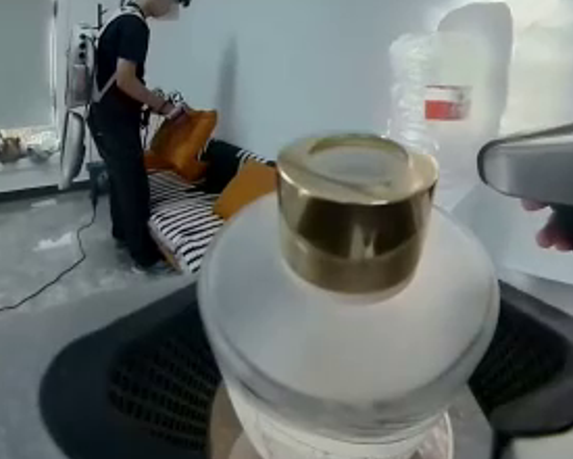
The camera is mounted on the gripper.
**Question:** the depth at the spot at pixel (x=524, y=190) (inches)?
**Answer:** 4.7

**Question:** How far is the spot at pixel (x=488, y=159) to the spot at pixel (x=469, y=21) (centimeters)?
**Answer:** 107.4

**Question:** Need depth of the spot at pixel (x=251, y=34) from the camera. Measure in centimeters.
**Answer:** 172.5

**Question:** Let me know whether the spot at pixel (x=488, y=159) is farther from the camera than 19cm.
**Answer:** no

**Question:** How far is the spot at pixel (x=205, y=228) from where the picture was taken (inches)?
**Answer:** 66.9

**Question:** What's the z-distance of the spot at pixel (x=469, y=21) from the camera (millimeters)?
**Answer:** 793

